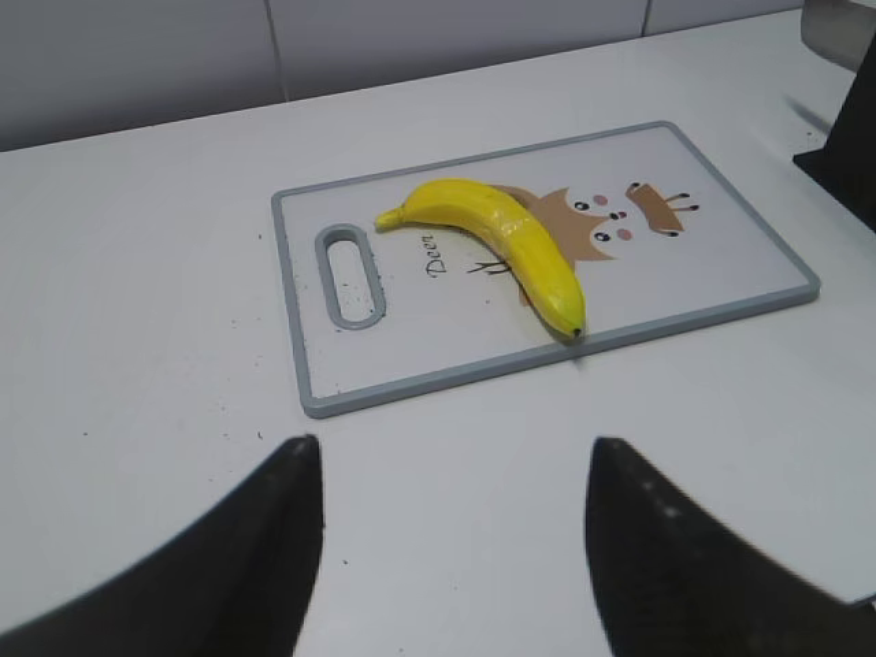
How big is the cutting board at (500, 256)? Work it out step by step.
Real span ≈ 35.8 cm
Edge pixels: (287, 308), (742, 199)
Apparent span = sqrt((742 - 287)^2 + (308 - 199)^2) = 468 px
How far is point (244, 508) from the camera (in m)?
0.091
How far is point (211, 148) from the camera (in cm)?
60.8
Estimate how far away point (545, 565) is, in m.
0.345
